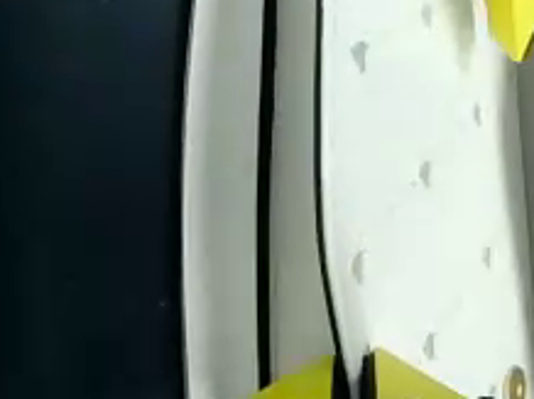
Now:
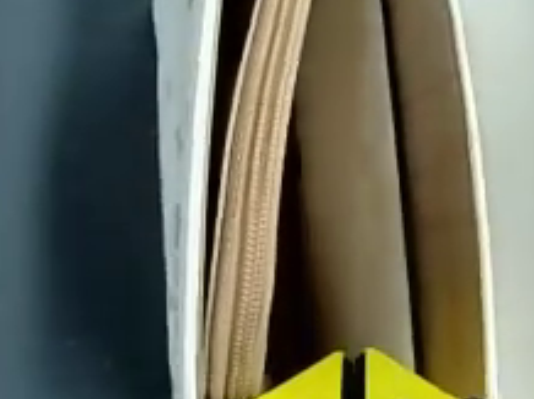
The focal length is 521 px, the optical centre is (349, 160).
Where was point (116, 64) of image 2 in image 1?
out of view
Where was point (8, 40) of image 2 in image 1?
out of view
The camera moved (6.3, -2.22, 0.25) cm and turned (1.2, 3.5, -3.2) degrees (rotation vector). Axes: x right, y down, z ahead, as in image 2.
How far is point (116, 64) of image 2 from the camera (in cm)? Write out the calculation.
Match in image 1: out of view, so can't triangulate
Estimated depth ~ 18.4 cm
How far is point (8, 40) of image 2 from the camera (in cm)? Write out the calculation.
Match in image 1: out of view, so can't triangulate
Estimated depth ~ 15.1 cm
